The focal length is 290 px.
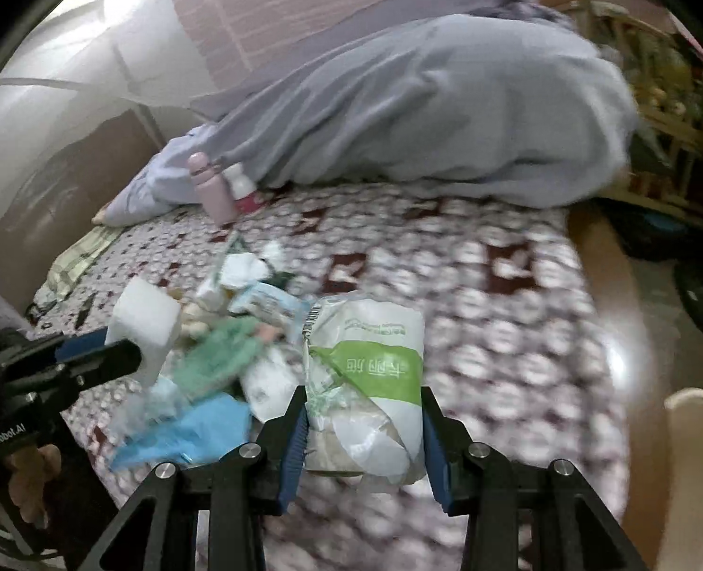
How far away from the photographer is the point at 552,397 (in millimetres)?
148

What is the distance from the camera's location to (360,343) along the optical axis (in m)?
0.106

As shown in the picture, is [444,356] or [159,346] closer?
[159,346]

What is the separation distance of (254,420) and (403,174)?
1.078 feet

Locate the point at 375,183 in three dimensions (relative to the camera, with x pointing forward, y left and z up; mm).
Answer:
(427, -36, 156)

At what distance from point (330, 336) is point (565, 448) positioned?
0.505ft

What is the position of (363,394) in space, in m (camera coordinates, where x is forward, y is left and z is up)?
(0.091, -0.004, -0.036)

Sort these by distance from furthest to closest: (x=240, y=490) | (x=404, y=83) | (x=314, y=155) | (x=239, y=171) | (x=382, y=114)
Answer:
(x=239, y=171) → (x=314, y=155) → (x=382, y=114) → (x=404, y=83) → (x=240, y=490)

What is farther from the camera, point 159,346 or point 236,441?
point 236,441

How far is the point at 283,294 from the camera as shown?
28.8cm

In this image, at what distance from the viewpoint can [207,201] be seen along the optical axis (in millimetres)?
535

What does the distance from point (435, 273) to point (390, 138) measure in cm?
16.8

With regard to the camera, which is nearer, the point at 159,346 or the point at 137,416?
the point at 159,346

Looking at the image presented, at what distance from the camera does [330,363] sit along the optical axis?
0.339 feet

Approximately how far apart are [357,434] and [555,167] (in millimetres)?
297

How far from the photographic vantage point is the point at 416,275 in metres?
0.273

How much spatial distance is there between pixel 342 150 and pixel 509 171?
0.657 feet

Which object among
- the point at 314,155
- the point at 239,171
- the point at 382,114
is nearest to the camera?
the point at 382,114

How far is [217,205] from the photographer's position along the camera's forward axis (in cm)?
54.3

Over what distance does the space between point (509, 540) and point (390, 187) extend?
411mm

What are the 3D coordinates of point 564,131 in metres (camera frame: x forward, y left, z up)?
(0.191, -0.195, 0.153)

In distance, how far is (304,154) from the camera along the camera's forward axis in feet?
1.327

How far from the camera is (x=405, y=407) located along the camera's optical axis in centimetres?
8.9
